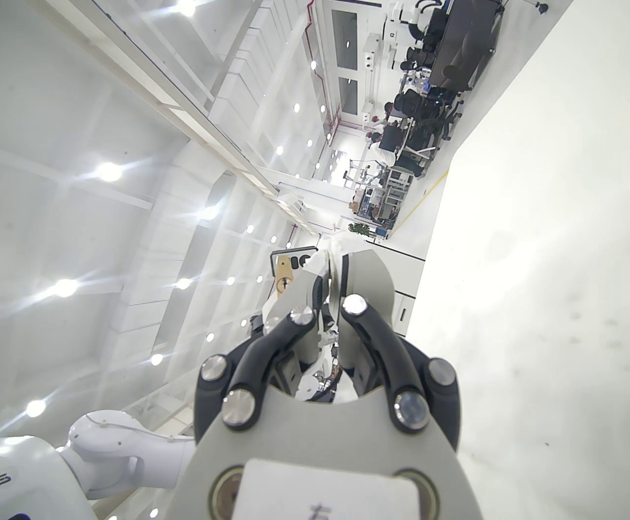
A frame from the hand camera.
the surface at 82,288 distance from viewpoint (cm):
264
depth to the surface at 512,231 (cm):
27
closest between the surface at 168,46 and the surface at 457,76:
surface at 168,46
viewer distance to the surface at 220,287 (cm):
489
range to the surface at 153,295 (cm):
349
